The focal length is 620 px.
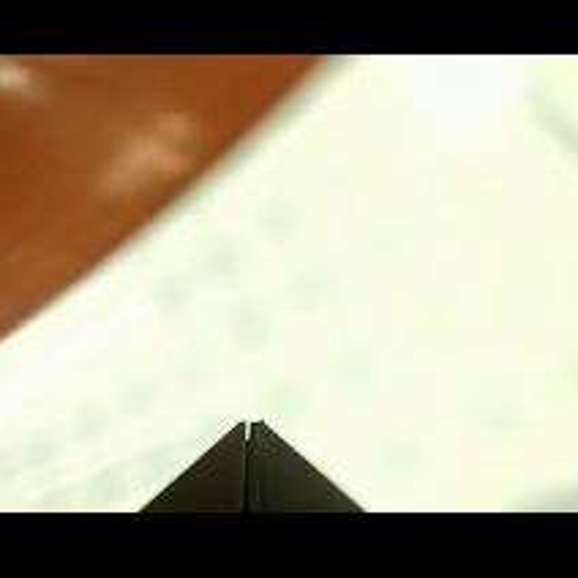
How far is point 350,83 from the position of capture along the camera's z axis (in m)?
0.613

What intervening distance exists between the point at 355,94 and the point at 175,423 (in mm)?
364

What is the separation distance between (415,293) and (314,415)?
0.137m

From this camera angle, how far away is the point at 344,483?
0.517 m

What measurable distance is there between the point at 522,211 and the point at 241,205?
0.879 feet

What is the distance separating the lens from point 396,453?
0.506 metres

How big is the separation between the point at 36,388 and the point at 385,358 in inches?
16.67

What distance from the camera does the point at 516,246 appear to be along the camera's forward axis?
0.508 meters

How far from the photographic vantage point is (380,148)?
57.5 centimetres

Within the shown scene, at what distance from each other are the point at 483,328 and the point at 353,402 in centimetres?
12.2

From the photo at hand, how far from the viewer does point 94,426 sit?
2.162 feet

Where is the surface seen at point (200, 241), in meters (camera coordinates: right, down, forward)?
(-0.094, -0.050, 0.657)

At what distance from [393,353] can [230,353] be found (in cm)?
16.3

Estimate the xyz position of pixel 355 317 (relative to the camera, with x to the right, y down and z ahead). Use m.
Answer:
(0.059, 0.025, 0.555)

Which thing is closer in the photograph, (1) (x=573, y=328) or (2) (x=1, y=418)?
(1) (x=573, y=328)

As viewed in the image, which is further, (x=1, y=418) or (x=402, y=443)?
(x=1, y=418)

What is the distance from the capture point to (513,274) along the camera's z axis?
0.504 metres

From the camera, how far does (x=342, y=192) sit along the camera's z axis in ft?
1.923

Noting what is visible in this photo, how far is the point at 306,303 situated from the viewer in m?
0.580

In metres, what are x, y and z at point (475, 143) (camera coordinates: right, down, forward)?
(0.154, -0.120, 0.537)

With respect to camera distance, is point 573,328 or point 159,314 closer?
point 573,328
